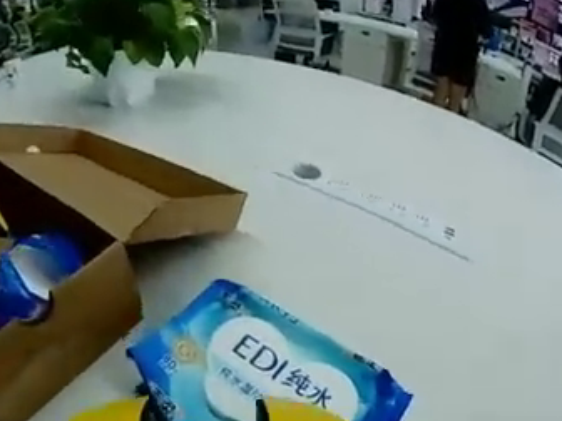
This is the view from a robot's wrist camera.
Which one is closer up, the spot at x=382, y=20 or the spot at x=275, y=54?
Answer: the spot at x=275, y=54
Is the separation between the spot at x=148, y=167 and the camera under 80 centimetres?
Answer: yes
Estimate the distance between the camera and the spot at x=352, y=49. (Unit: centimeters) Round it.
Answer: approximately 285 centimetres
